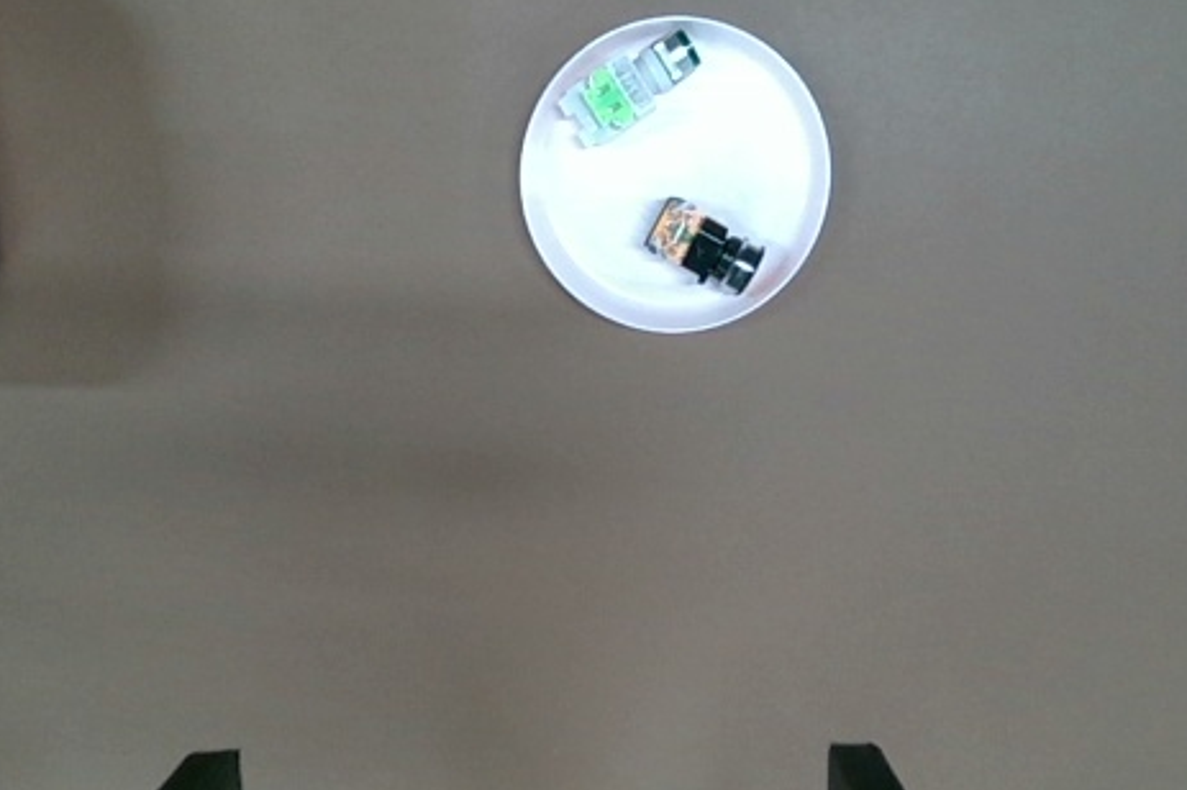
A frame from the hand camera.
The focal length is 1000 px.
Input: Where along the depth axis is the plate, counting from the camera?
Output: 60.0 centimetres
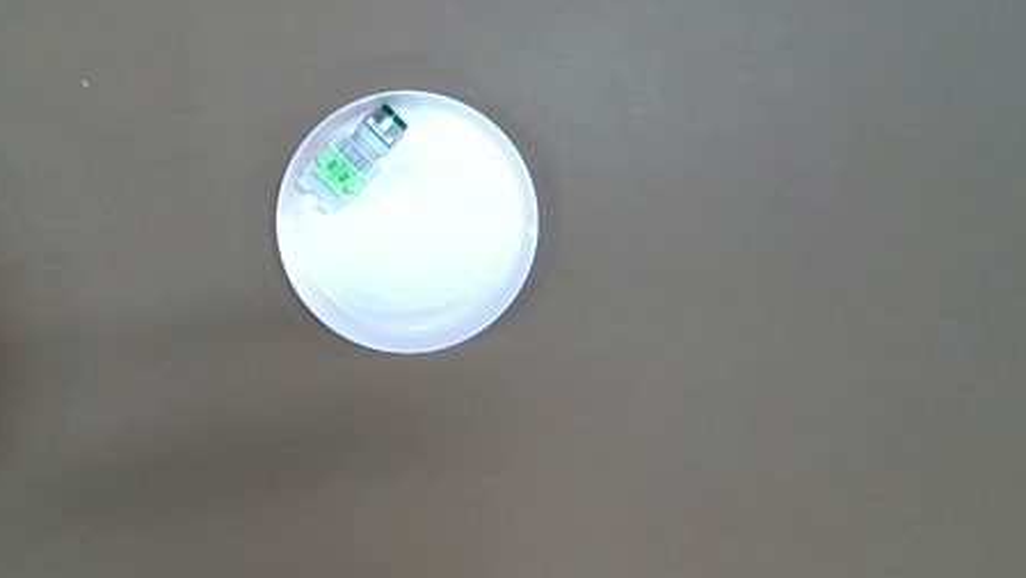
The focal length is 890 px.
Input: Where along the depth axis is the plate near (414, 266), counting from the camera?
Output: 64.2 centimetres
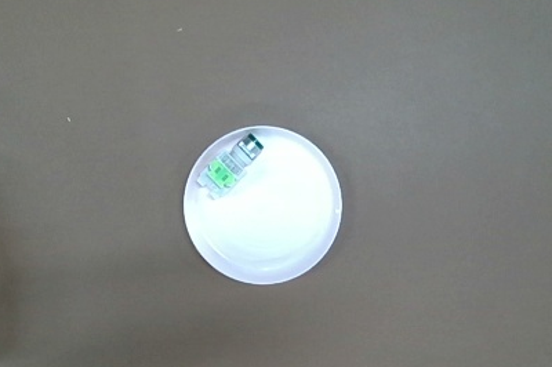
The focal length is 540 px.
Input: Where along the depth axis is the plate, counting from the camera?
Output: 64.3 centimetres
